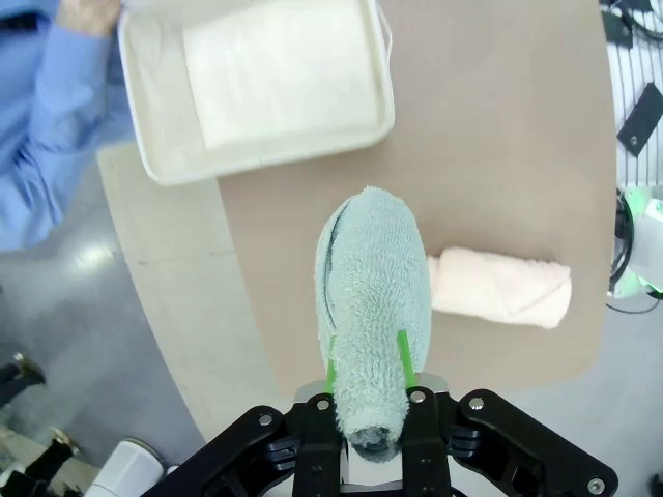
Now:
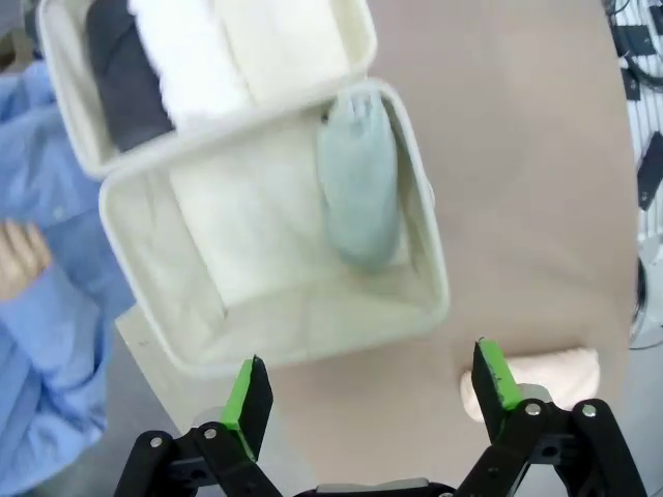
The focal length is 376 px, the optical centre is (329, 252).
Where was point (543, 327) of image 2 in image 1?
[512, 227]
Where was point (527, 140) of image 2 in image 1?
[498, 34]
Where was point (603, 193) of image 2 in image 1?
[577, 99]
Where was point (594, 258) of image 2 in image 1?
[567, 163]
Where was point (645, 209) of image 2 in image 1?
[636, 156]
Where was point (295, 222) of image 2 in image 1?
[279, 78]
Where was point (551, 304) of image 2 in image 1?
[521, 203]
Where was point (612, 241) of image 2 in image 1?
[588, 152]
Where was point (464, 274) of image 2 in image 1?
[431, 149]
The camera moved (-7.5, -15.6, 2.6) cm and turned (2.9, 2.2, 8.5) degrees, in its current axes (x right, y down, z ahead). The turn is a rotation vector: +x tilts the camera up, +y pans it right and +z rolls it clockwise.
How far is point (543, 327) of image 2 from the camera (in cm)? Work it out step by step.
In image 1: (512, 227)
Lens distortion: too large to triangulate
Depth by eye ~ 47.7 cm
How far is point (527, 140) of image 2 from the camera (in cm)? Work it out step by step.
In image 1: (498, 34)
Lens distortion: too large to triangulate
Depth by eye ~ 39.0 cm
